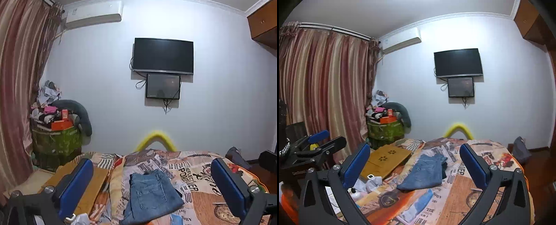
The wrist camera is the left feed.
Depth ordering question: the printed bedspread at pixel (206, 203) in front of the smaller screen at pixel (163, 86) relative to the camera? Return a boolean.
true

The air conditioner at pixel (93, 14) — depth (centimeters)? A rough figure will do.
About 154 centimeters from the camera.

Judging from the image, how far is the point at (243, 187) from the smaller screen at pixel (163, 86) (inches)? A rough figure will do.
Somewhere around 63 inches.

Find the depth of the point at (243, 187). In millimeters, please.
About 66 millimeters from the camera.

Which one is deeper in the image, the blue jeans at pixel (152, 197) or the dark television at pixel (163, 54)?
I think the dark television.

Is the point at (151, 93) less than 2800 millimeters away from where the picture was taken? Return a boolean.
true

